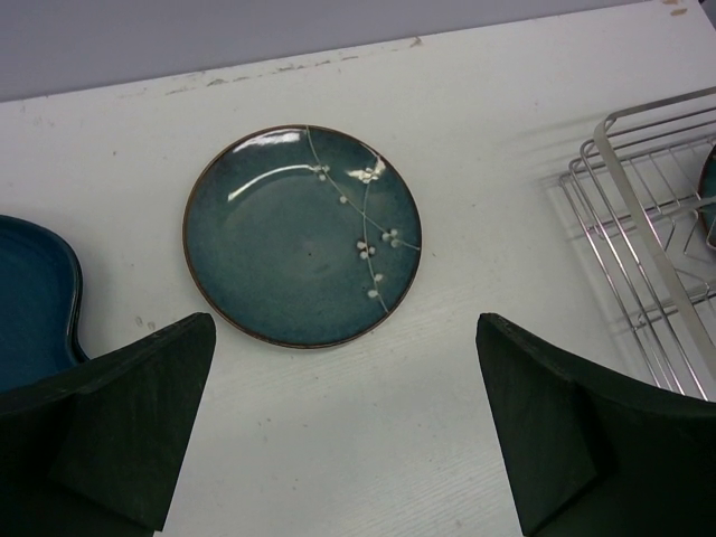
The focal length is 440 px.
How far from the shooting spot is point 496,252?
444 millimetres

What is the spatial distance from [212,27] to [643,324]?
517 millimetres

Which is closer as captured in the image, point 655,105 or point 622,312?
point 655,105

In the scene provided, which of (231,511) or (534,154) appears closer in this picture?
(231,511)

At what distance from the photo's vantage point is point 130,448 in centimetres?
9.6

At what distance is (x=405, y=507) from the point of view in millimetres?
366

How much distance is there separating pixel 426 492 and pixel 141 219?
346 millimetres

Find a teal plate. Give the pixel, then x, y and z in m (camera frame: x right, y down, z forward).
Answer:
(302, 235), at (-0.053, -0.035, 0.396)

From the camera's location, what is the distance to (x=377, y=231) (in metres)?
0.409

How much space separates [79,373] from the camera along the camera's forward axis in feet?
0.301

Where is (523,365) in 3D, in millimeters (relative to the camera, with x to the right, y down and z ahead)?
(40, 22, 107)

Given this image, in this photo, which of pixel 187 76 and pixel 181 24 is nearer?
pixel 181 24

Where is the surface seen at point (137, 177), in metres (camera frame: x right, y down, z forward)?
(-0.205, -0.089, 0.397)

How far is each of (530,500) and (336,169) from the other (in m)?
0.355

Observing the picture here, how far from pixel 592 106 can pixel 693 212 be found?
0.169m

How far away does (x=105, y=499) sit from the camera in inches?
3.42

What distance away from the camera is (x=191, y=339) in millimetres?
131

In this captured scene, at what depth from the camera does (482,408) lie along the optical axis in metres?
0.399
